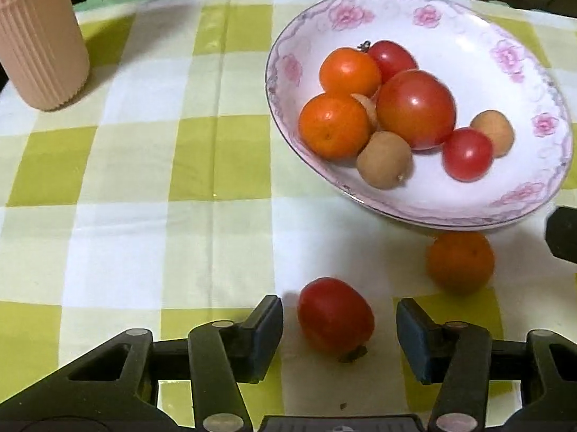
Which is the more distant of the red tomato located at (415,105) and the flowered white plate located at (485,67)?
The flowered white plate is the farther one.

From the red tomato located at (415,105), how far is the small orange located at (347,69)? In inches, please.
I get 1.7 in.

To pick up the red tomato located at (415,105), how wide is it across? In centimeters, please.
4.3 cm or so.

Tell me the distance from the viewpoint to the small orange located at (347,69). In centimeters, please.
20.6 cm.

